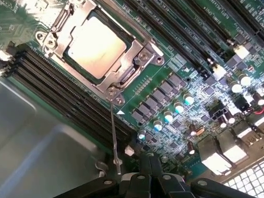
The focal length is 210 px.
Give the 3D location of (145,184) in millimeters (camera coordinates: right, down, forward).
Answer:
(7, 43, 100)

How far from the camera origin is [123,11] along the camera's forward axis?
6.56 inches

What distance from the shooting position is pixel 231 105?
19.0 centimetres

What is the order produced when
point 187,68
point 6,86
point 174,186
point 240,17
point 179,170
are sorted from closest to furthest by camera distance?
point 174,186, point 240,17, point 187,68, point 6,86, point 179,170

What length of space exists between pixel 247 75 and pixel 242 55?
0.088 ft

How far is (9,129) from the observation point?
6.97 inches

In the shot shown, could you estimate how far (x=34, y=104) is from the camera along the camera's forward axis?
0.21 meters

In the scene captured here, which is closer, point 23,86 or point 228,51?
point 228,51

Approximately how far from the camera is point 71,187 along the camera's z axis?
18.2cm

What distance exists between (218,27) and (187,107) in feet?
0.25

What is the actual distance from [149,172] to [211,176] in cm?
11.0

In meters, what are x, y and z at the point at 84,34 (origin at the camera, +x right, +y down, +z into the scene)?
(-0.040, -0.054, 0.173)

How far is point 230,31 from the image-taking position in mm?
164

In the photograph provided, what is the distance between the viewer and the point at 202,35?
0.16m

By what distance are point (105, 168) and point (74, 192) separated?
0.431ft

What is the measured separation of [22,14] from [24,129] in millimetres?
102

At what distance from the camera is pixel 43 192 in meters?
0.16

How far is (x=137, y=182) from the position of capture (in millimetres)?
103

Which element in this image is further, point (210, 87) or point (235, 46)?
point (210, 87)

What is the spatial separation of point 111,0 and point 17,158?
0.487 feet

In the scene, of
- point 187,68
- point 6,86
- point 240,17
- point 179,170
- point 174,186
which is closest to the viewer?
point 174,186

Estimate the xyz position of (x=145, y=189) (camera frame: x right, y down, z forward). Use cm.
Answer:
(0.6, 4.2, 9.5)
